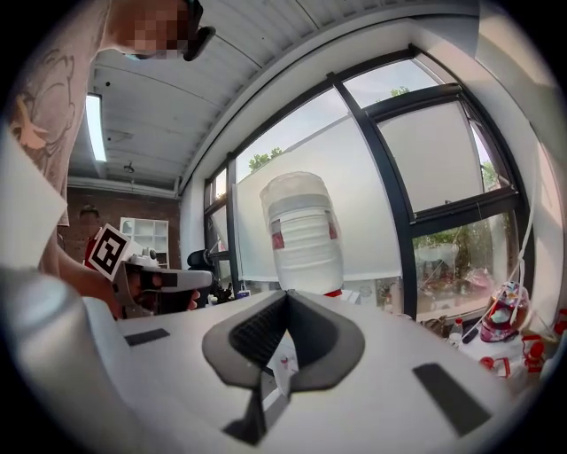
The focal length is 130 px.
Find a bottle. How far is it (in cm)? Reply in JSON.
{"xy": [303, 231], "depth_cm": 40.4}
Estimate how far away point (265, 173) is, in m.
1.401
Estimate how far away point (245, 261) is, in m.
1.548
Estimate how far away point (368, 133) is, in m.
0.690
